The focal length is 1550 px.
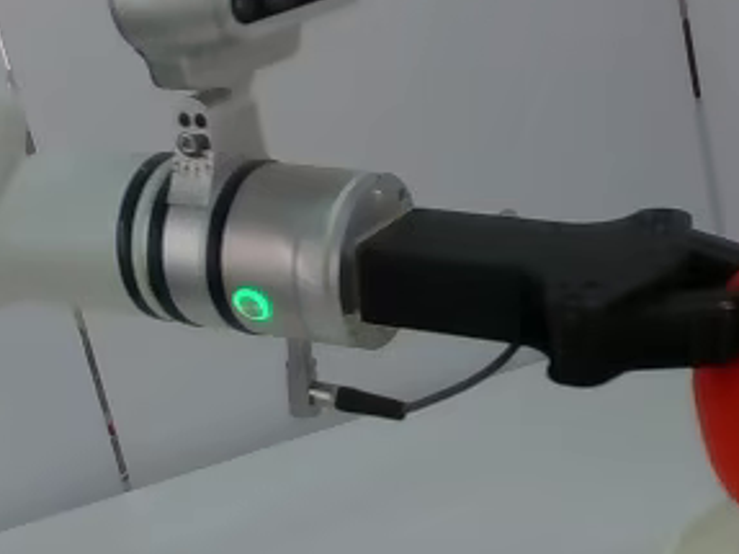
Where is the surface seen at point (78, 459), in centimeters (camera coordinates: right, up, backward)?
(-16.7, -10.5, -89.6)

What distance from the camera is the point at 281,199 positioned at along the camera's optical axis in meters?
0.45

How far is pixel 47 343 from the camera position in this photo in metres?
0.88

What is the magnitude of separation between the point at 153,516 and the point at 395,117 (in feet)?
0.89

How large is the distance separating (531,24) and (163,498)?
35.2 cm

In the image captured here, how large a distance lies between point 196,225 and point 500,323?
0.10m

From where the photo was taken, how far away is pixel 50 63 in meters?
0.86

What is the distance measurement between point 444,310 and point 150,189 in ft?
0.32

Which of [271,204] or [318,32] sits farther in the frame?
[318,32]

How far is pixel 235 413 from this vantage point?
0.92 metres

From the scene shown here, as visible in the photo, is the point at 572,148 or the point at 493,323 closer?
the point at 493,323

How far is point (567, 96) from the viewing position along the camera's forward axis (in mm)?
950

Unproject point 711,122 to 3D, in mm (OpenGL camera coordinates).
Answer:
(214, 96, -976)

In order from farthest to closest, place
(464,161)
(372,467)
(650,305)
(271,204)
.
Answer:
(464,161) → (372,467) → (271,204) → (650,305)

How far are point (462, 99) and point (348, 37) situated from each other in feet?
0.26

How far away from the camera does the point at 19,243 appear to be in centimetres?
48.3

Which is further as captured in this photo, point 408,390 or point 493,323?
point 408,390

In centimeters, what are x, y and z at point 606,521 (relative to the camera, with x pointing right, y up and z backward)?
(10.8, -11.1, -70.2)

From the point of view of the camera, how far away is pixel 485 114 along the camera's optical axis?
0.94 m

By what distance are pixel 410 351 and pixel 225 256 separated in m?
0.50

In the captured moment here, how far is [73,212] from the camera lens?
47.7cm

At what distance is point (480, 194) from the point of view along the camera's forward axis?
94.4cm

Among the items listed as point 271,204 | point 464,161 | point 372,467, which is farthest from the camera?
point 464,161
